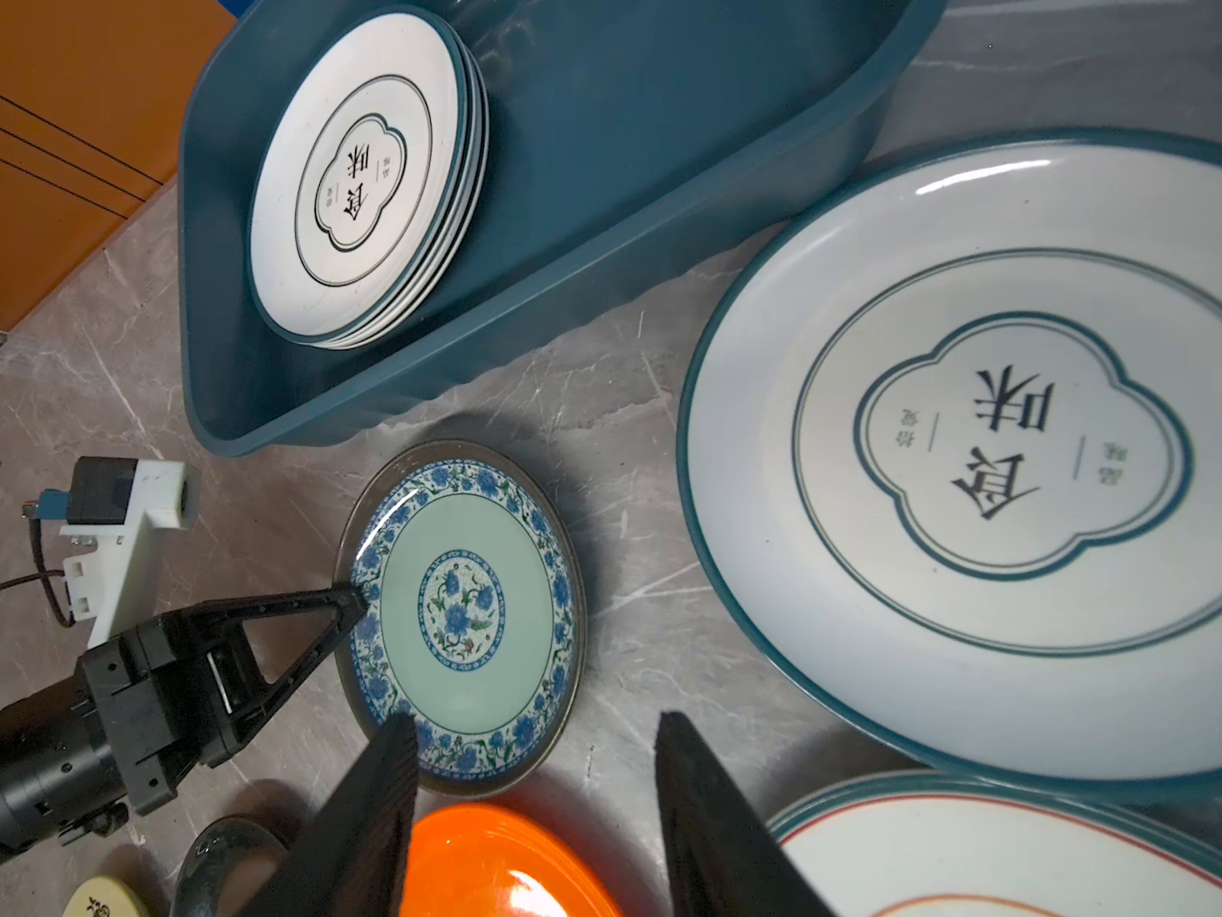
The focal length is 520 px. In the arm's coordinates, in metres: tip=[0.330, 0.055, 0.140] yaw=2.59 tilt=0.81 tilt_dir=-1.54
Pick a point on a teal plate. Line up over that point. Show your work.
Teal plate: pixel (461, 613)
Where the gripper would land: (692, 634)
Gap right in the image ≈ -0.112 m
Gap up in the image ≈ 0.003 m
Image right, in the arm's axes = (cos(yaw), sin(yaw)) = (cos(2.59), sin(2.59)) = (-0.852, 0.524)
Image up, in the arm's axes = (-sin(yaw), cos(yaw)) = (-0.524, -0.852)
Move = gap right × image right + gap up × image up = -0.112 × (-0.852, 0.524) + 0.003 × (-0.524, -0.852) = (0.094, -0.061) m
Goal = tip + move = (0.330, 0.055) + (0.094, -0.061) = (0.424, -0.006) m
Distance to move = √(0.094² + (-0.061)²) = 0.112 m
Lined up to begin with (within 0.02 m)? 0.112 ≥ 0.02, so no
